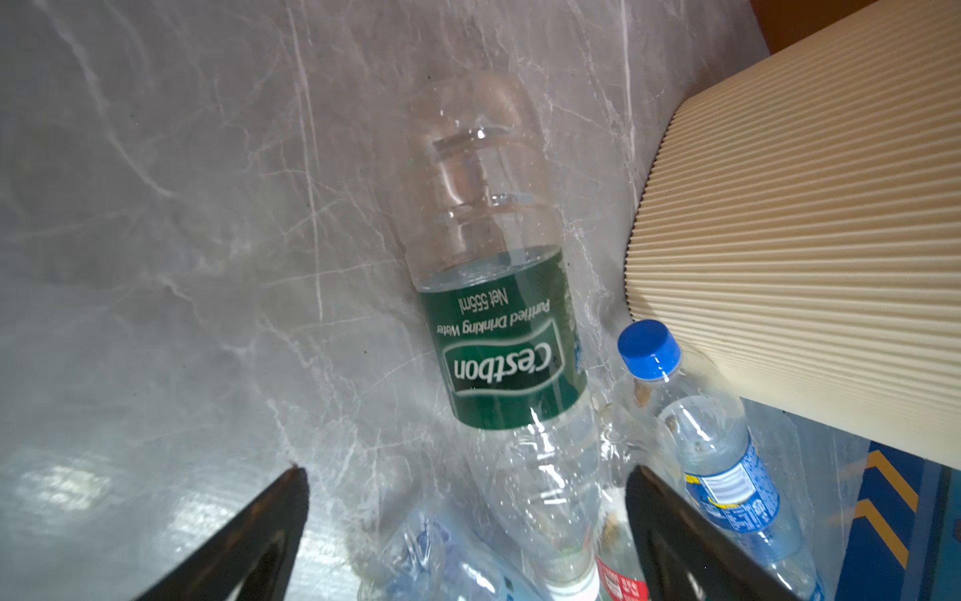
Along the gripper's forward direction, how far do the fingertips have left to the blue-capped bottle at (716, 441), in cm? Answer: 8.7cm ahead.
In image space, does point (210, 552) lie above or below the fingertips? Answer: In the image, point (210, 552) is below the fingertips.
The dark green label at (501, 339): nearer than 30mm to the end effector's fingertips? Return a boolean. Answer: false
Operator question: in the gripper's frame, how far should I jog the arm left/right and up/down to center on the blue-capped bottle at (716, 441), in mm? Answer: Shift 158mm to the right and 85mm down.
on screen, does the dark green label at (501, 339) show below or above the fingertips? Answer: In the shot, the dark green label at (501, 339) is above the fingertips.
